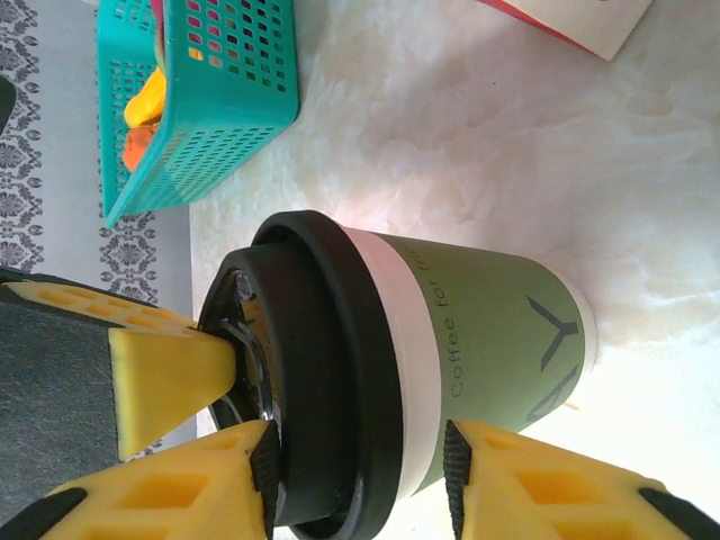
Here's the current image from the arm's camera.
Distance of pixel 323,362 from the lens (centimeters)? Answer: about 9.1 centimeters
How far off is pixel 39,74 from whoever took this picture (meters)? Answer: about 0.558 meters
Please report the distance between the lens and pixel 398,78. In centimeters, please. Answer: about 25.2 centimeters
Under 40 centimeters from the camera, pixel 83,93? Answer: no
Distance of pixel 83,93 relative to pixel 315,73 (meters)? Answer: about 0.436 meters
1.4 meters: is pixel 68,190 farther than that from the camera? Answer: no
